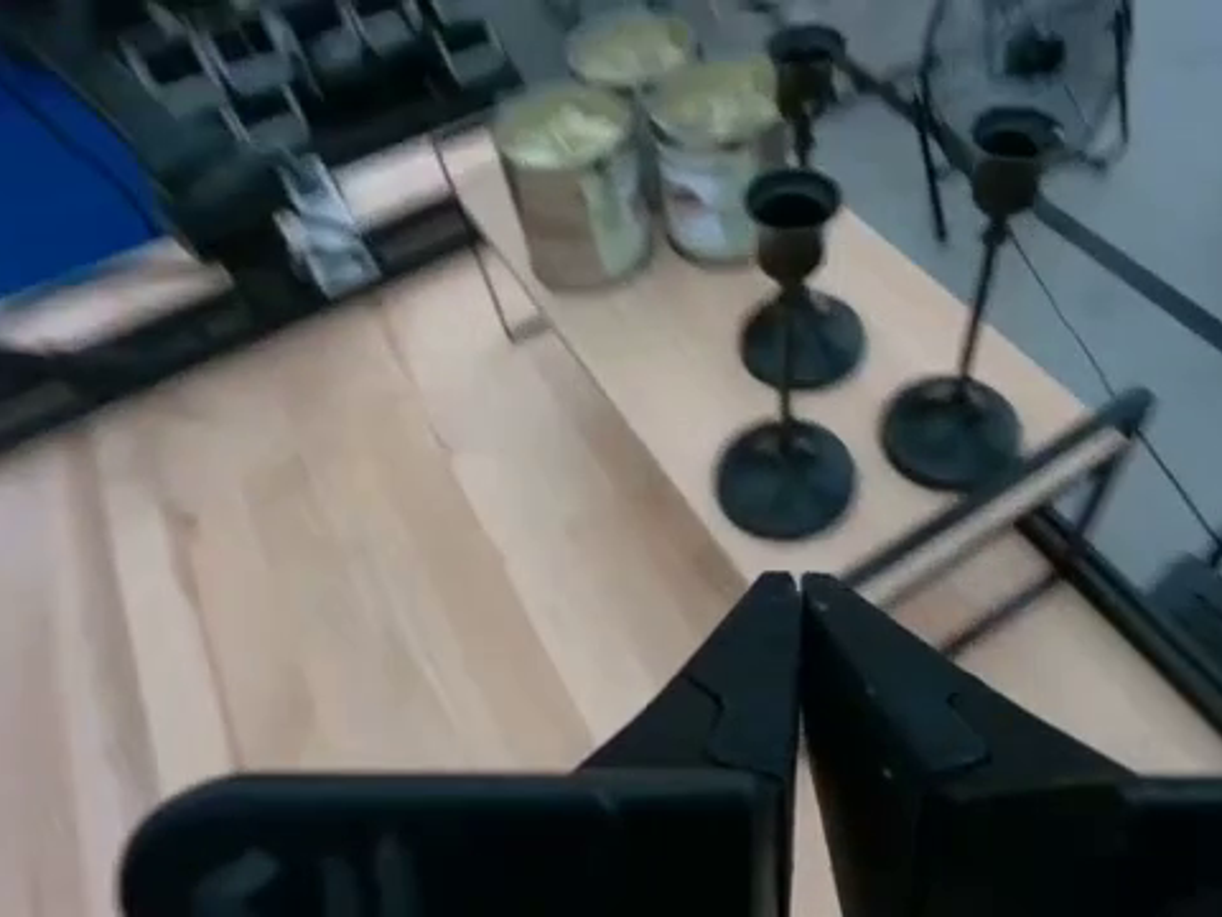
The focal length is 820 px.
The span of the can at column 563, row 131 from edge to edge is 69 mm.
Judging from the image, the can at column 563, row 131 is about 113 mm long.
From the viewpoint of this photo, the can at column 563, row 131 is 450 mm away.
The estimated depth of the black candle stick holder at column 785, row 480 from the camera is 394 mm.
